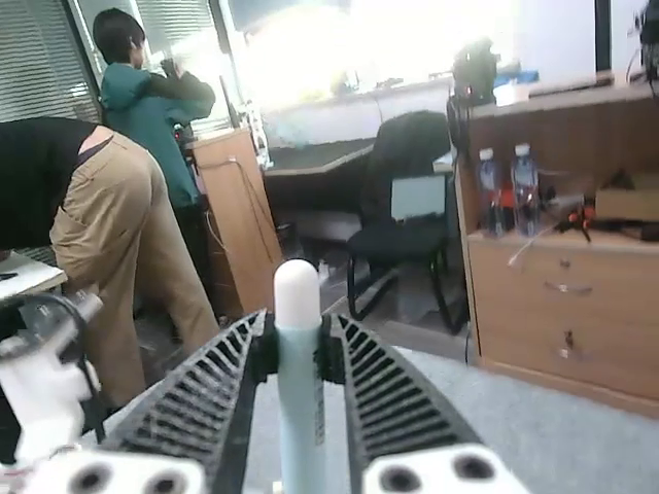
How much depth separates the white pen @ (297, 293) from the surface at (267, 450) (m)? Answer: 0.43
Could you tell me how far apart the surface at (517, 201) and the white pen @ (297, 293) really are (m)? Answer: 1.18
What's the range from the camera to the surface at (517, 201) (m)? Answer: 1.19
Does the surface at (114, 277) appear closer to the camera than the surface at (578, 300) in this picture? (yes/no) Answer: no
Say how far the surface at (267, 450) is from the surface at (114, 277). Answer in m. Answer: 0.95
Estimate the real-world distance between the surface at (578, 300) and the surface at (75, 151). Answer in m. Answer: 1.30
